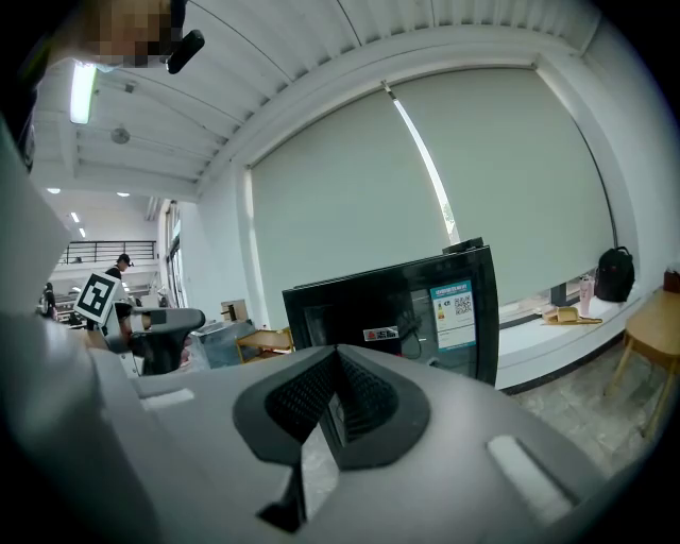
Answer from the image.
Q1. how much further back is the point at [238, 233] compared to the point at [378, 180]
A1. 1.3 feet

Q2. At what distance from the camera does the point at [225, 295] appear?
A2. 5.2 feet

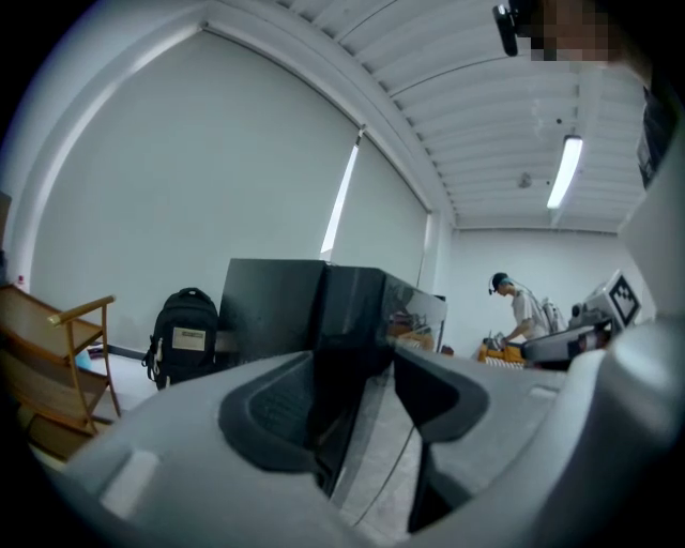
Q3. how much further back is the point at [422, 191] compared to the point at [358, 241]
A3. 2.0 feet

Q4. At what distance from the camera does the point at [480, 249] appear?
A4. 7.9 feet

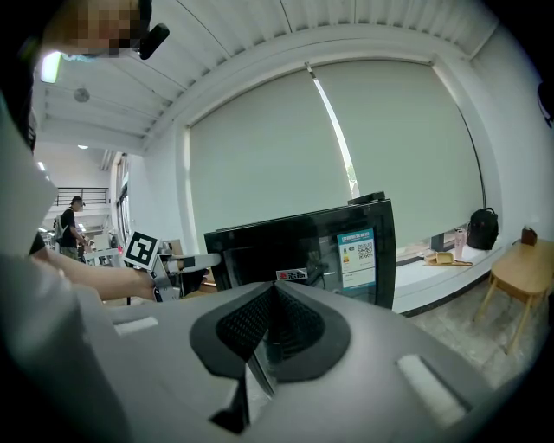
Q5. how much further back is the point at [283, 213] compared to the point at [325, 244]
A5. 2.9 feet

Q6. At what distance from the camera does the point at [251, 102] appear?
A6. 3.6 feet

